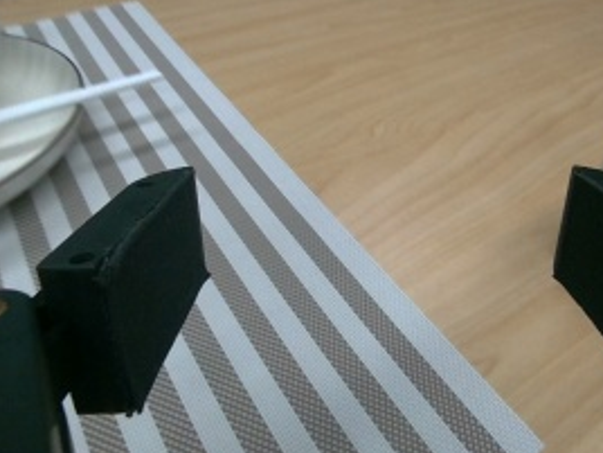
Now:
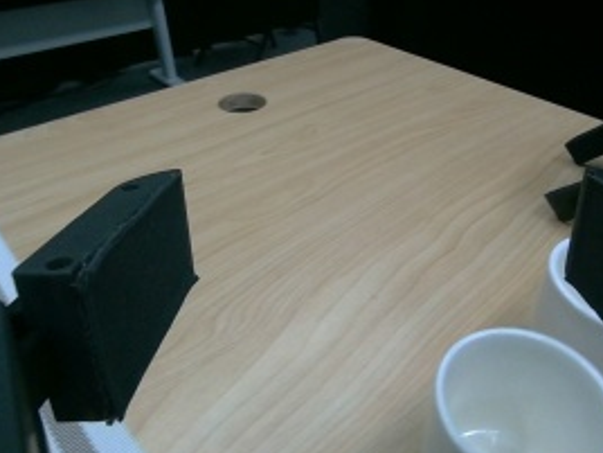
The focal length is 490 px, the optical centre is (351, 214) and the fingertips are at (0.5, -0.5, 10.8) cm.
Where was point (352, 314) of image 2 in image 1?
[495, 140]
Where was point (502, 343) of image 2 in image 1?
out of view
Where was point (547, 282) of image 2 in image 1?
out of view
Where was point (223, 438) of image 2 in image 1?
[390, 207]
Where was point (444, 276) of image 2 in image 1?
[578, 124]
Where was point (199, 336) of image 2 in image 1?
[361, 137]
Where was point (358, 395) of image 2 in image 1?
[503, 196]
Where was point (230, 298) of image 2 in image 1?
[384, 115]
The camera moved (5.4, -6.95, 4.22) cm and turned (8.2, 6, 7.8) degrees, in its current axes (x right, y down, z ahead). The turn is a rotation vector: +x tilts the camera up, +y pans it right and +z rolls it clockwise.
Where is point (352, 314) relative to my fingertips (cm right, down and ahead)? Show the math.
In image 1: (495, 140)
Lens distortion: small
With the camera's turn undone = (495, 140) rotated by (-8.2, -6, -7.8) degrees = (433, 197)
Disparity in y = 197 - 314 = -117 px
Pixels from centre = 197 - 214 = -17 px
Depth = (focal length · move down - pixels from centre · move ahead) / disparity = (490 · (-6.95) - (-17) · 4.22) / (-117) = (-3405.5 - (-71.74)) / (-117) = -3333.76 / (-117) = 28.5 cm
Right of the camera = (x - centre x) · depth / focal length = (352 - 351) · 28.5 / 490 = 0.1 cm
Down from the camera = (y - centre y) · depth / focal length = (314 - 214) · 28.5 / 490 = 5.8 cm
Offset = (right, down, depth) - fingertips = (0.1, 5.8, 28.5) - (0.5, -0.5, 10.8) = (-0.4, 6.3, 17.7) cm
Is that point where the fingertips would close? no
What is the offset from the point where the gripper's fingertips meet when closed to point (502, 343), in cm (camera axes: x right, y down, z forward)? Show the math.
In image 1: out of view, so can't triangulate
Depth ≈ 19.1 cm
Right of the camera = (x - centre x) · depth / focal length = (502 - 351) · 19.1 / 490 = 5.9 cm
Down from the camera = (y - centre y) · depth / focal length = (343 - 214) · 19.1 / 490 = 5.0 cm
Offset = (right, down, depth) - fingertips = (5.9, 5.0, 19.1) - (0.5, -0.5, 10.8) = (5.4, 5.5, 8.3) cm
Is that point where the fingertips would close? no
